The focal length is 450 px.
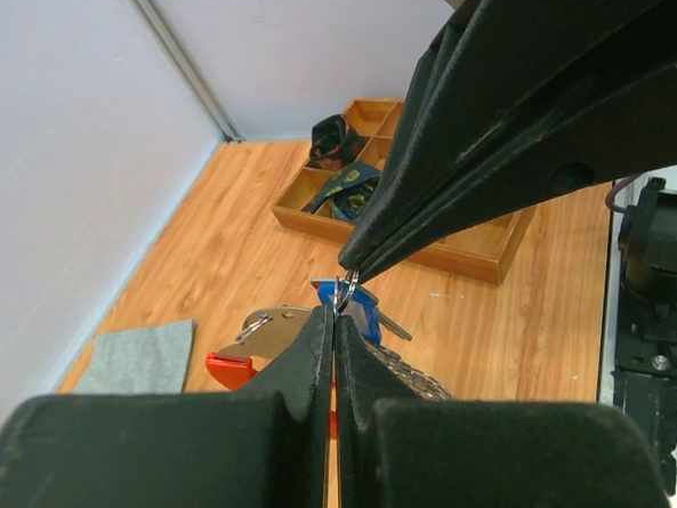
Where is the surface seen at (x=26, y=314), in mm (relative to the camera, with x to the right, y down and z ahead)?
(-460, 89, 646)

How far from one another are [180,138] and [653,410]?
0.843 m

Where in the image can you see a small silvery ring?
[352, 283]

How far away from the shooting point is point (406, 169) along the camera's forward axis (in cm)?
11.4

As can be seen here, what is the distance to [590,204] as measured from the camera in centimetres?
54.1

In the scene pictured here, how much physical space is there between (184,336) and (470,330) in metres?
0.390

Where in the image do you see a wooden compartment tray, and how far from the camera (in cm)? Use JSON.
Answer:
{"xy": [465, 256], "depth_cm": 51.0}

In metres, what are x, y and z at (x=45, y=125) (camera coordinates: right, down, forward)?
(-0.432, -0.190, 0.652)

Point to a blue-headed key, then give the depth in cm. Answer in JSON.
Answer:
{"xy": [361, 308], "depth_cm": 15.4}

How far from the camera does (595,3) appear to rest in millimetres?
67

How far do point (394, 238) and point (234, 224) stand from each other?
2.154 feet

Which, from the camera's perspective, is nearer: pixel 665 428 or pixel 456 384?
pixel 665 428

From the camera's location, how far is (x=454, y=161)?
10.6 cm

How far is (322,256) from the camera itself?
0.644 metres

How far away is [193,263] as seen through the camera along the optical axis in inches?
28.83

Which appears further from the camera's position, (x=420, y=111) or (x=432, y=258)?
(x=432, y=258)

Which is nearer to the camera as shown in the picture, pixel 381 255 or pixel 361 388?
pixel 361 388

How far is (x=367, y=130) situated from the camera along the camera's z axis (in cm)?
77.3

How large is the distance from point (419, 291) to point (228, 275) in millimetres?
301

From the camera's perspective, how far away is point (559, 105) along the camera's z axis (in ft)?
0.287
